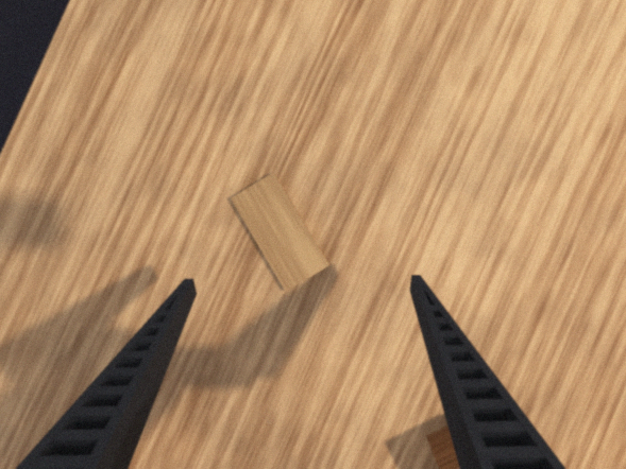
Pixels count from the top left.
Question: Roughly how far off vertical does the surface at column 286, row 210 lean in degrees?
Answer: 90

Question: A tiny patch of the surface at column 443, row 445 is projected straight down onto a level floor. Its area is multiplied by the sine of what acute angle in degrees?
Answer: 0

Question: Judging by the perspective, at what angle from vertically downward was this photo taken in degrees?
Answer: 5

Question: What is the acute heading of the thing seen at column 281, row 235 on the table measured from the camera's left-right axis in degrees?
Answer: 59

